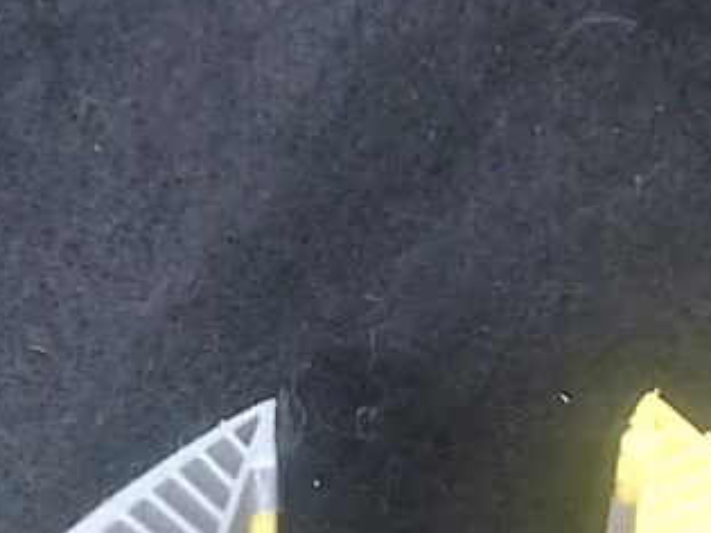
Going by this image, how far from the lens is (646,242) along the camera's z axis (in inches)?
5.49

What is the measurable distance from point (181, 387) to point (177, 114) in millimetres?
37

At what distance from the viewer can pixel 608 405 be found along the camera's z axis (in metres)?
0.142

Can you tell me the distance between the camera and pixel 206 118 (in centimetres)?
13.6

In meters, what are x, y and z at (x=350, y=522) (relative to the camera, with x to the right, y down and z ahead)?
(-0.001, 0.036, 0.143)

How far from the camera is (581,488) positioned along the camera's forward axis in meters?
0.143

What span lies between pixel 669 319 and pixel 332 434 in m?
0.049

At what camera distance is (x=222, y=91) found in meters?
0.135

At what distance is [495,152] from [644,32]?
0.025 meters

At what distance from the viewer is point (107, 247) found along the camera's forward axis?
0.451 feet

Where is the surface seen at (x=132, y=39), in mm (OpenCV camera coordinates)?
(-29, -29, 134)

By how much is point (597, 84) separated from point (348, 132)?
0.111 ft

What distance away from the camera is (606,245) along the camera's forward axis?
139 millimetres

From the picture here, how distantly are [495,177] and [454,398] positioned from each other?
3.1 cm

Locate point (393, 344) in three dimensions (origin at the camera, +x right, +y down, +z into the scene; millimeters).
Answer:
(5, 11, 140)

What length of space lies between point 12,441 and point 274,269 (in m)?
0.042

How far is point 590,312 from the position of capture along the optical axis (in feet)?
0.461

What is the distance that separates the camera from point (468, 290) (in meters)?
0.139
